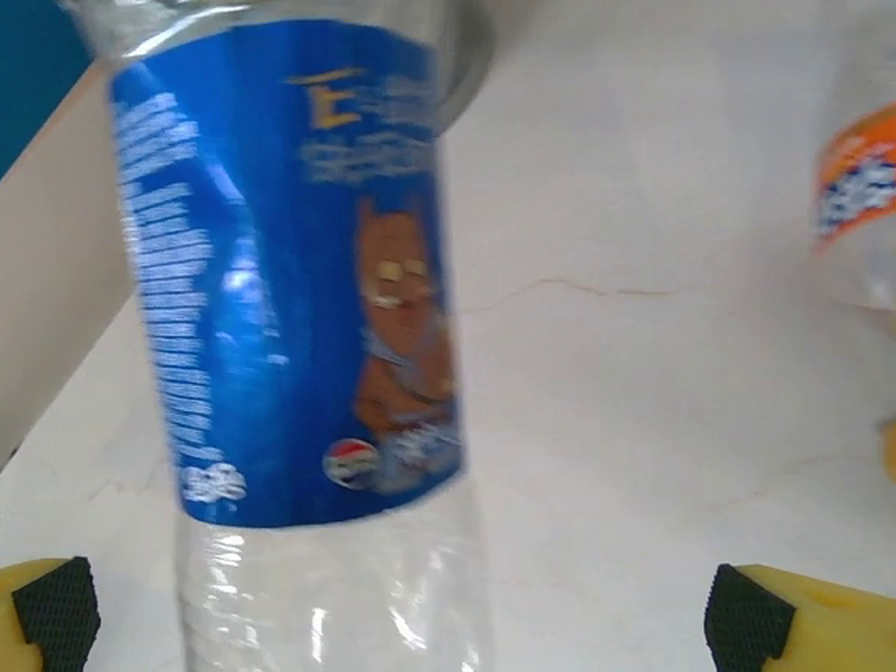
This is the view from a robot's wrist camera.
how far from the blue-capped bottle are the gripper tips right now
Round it. Spell it out.
seven centimetres
